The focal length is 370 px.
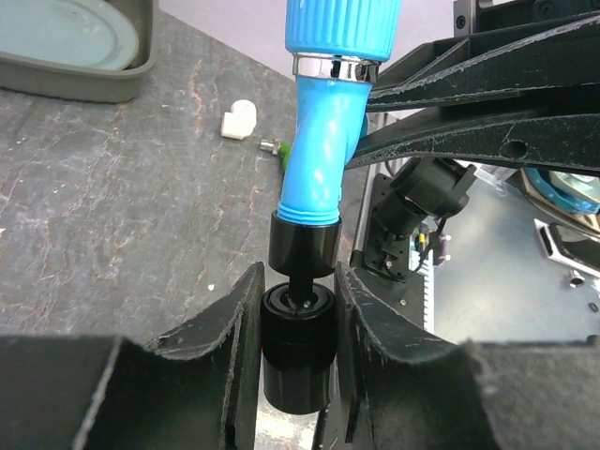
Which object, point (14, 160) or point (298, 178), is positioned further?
point (14, 160)

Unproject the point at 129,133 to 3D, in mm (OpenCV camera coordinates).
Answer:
(-225, -119, 468)

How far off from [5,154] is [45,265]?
0.144m

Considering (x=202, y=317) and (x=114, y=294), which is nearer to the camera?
(x=202, y=317)

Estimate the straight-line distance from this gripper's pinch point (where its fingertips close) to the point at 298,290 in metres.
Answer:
0.037

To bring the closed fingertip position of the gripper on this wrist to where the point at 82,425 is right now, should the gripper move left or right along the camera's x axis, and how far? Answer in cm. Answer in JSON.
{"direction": "left", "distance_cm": 1.7}

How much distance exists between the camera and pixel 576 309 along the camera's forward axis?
24.88 inches

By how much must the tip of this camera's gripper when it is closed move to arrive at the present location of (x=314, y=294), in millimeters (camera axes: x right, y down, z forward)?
(4, 1, -42)

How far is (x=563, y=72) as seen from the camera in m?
0.122

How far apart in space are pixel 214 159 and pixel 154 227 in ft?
0.454

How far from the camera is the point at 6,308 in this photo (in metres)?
0.309

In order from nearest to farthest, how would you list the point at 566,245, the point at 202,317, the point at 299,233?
the point at 202,317 → the point at 299,233 → the point at 566,245

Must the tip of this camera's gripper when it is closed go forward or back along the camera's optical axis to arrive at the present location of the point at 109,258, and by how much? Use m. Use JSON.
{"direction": "forward", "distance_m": 0.219}

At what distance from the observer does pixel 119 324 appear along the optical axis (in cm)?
33.7

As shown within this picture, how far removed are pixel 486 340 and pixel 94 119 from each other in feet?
1.945

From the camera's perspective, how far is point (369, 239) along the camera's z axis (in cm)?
51.4

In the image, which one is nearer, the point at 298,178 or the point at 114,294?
the point at 298,178

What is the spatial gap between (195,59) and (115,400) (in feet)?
2.205

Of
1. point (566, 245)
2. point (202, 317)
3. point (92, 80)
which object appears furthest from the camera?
point (566, 245)

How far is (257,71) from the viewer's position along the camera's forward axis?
66.5cm

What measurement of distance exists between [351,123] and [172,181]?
375mm

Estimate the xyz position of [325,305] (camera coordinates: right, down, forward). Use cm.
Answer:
(0.5, 2.1, 9.9)

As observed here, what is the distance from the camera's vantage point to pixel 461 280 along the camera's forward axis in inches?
22.01

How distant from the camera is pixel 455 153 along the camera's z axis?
149 millimetres

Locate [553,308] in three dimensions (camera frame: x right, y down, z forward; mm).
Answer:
(415, 138, 608)

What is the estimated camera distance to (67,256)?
1.160 ft

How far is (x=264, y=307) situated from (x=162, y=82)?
21.53 inches
